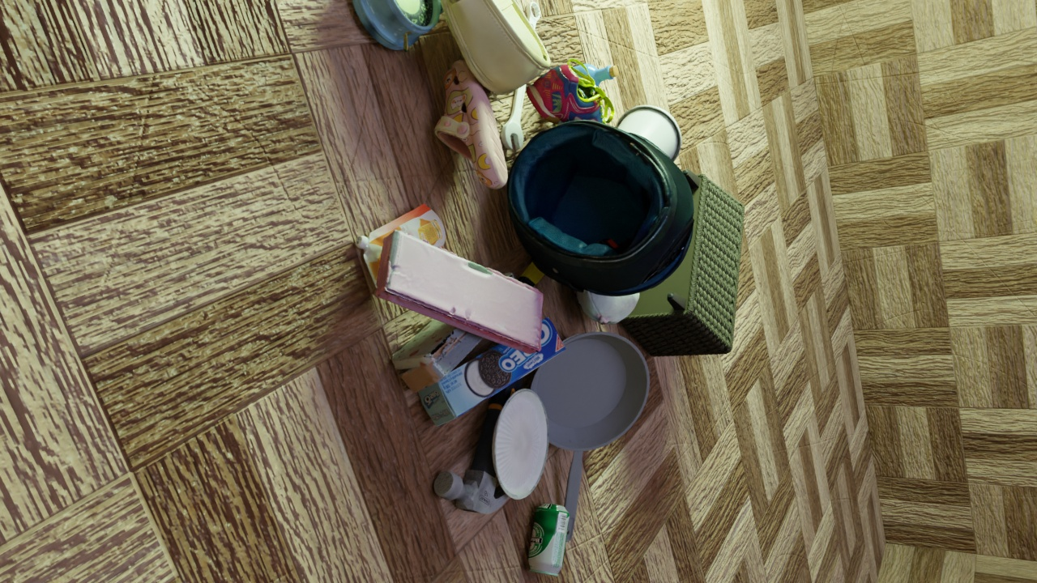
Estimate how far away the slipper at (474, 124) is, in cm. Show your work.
Edges: (454, 62), (494, 189)
Actual size across the view ≈ 18.2 cm
Apparent size = √((494 - 454)² + (189 - 62)²) = 133 px
Focal length ≈ 740 px
Distance from the camera = focal length × actual size / apparent size = 740 × 18.2 / 133 = 101.3 cm
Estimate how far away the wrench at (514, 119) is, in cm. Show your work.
Edges: (531, 1), (511, 152)
Actual size across the view ≈ 24.4 cm
Apparent size = √((531 - 511)² + (152 - 1)²) = 152 px
Distance from the camera = focal length × actual size / apparent size = 740 × 24.4 / 152 = 118.8 cm
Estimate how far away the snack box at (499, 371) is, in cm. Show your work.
Edges: (425, 411), (557, 332)
Actual size across the view ≈ 21.1 cm
Apparent size = √((557 - 425)² + (411 - 332)²) = 154 px
Distance from the camera = focal length × actual size / apparent size = 740 × 21.1 / 154 = 101.4 cm
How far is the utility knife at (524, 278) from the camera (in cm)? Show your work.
Edges: (491, 268), (541, 320)
Actual size across the view ≈ 10.9 cm
Apparent size = √((541 - 491)² + (320 - 268)²) = 72 px
Distance from the camera = focal length × actual size / apparent size = 740 × 10.9 / 72 = 112.0 cm
